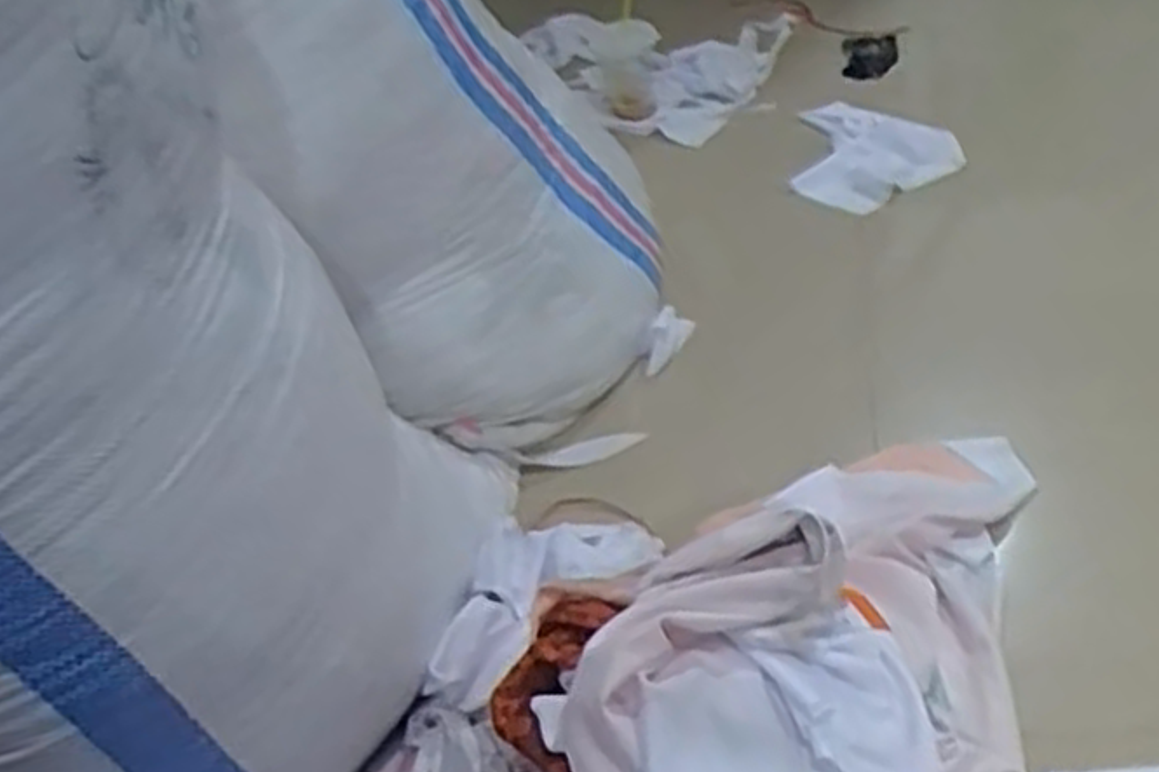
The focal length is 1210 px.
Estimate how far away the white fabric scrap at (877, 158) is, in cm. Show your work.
Edges: (800, 117), (965, 161)
Physical size ≈ 21.8 cm
Apparent size = √((965 − 800)² + (161 − 117)²) = 171 px
Depth = focal length × physical size / apparent size = 1210 × 21.8 / 171 = 154.3 cm
